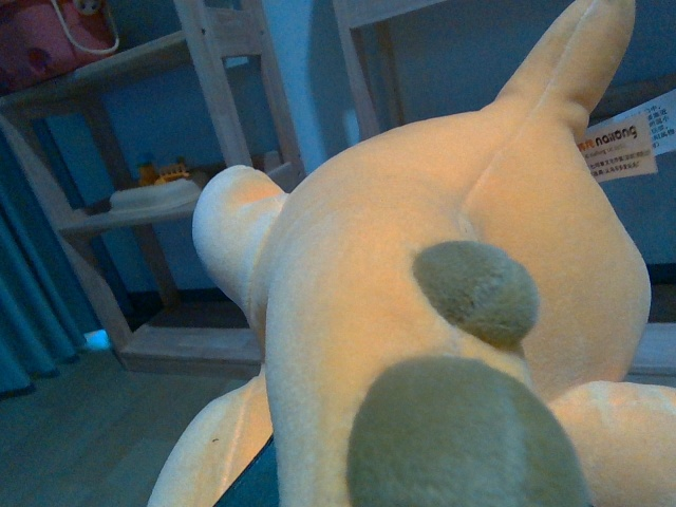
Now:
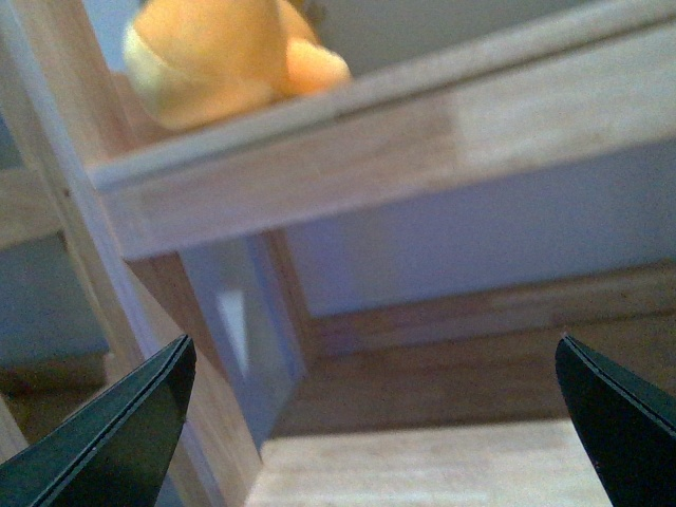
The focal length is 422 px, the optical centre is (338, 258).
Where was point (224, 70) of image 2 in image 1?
out of view
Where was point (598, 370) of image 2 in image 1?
on the gripper
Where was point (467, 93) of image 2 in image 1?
out of view
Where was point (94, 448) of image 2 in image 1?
on the gripper
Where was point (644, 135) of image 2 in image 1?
out of view
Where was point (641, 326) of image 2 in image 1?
out of view
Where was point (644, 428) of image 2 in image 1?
on the gripper
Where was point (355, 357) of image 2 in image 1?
hidden
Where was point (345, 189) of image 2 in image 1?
out of view
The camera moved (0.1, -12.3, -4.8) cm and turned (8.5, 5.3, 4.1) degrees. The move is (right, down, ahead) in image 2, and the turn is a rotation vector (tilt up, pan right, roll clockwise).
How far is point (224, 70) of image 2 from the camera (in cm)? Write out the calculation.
Match in image 1: out of view, so can't triangulate
Depth by eye: about 26.4 cm
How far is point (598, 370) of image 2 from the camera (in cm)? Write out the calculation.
Match in image 1: it moves with the camera, so can't triangulate
Depth by eye: about 8.5 cm
